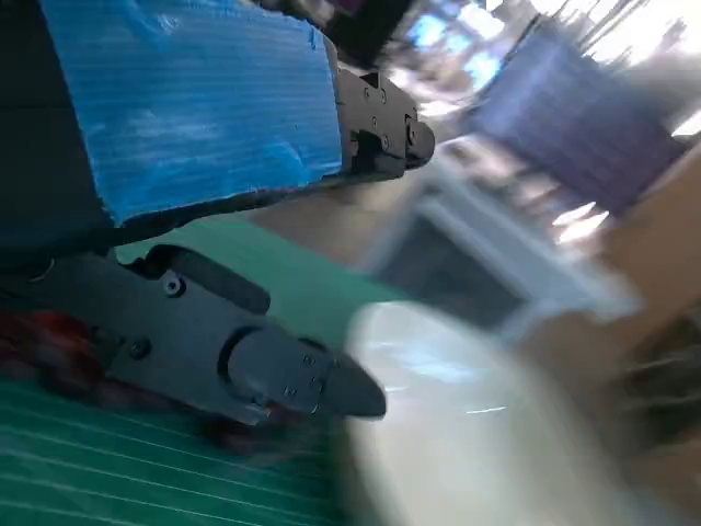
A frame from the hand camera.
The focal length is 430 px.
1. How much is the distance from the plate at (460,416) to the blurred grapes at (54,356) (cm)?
My estimate is 30.2 cm.
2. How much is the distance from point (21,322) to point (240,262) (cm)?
My estimate is 18.6 cm.
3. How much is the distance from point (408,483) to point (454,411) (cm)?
My estimate is 10.5 cm.
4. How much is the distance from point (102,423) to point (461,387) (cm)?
My estimate is 28.8 cm.
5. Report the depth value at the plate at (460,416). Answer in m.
The plate at (460,416) sits about 0.370 m away.
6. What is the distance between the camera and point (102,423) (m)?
It's 0.210 m away.
